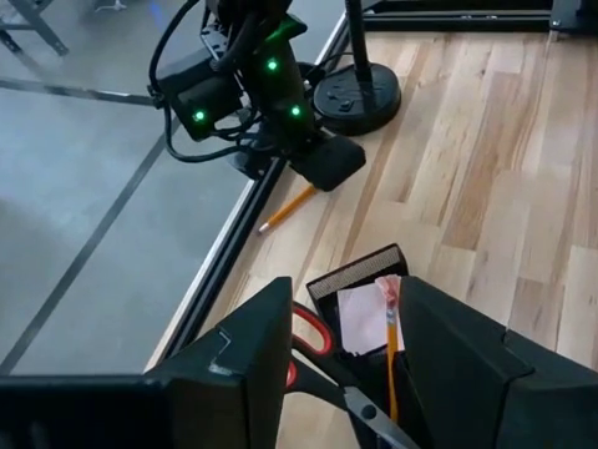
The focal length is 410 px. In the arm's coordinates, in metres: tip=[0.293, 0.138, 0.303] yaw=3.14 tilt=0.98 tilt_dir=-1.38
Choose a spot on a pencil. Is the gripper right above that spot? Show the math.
Pencil: pixel (262, 230)
Going straight down, the gripper lands at: (425, 442)
Gap right in the image ≈ -0.171 m
Gap up in the image ≈ 0.254 m
Image right, in the arm's axes = (cos(yaw), sin(yaw)) = (cos(3.14), sin(3.14)) = (-1.000, 0.002)
Image up, in the arm's axes = (-sin(yaw), cos(yaw)) = (-0.002, -1.000)
Move = gap right * image right + gap up * image up = -0.171 * (-1.000, 0.002) + 0.254 * (-0.002, -1.000) = (0.170, -0.254) m
Goal = tip + move = (0.293, 0.138) + (0.170, -0.254) = (0.463, -0.116) m
Length of the move = sqrt(0.170^2 + (-0.254)^2) = 0.306 m
Lined up (within 0.02 m)? 0.306 >= 0.02, so no
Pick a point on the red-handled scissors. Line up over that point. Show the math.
Red-handled scissors: pixel (340, 393)
Going straight down, the gripper lands at: (425, 442)
Gap right in the image ≈ -0.053 m
Gap up in the image ≈ 0.023 m
Image right, in the arm's axes = (cos(yaw), sin(yaw)) = (cos(3.14), sin(3.14)) = (-1.000, 0.002)
Image up, in the arm's axes = (-sin(yaw), cos(yaw)) = (-0.002, -1.000)
Move = gap right * image right + gap up * image up = -0.053 * (-1.000, 0.002) + 0.023 * (-0.002, -1.000) = (0.053, -0.023) m
Goal = tip + move = (0.293, 0.138) + (0.053, -0.023) = (0.346, 0.115) m
Length of the move = sqrt(0.053^2 + (-0.023)^2) = 0.058 m
Already lined up (within 0.02 m)? 0.058 >= 0.02, so no
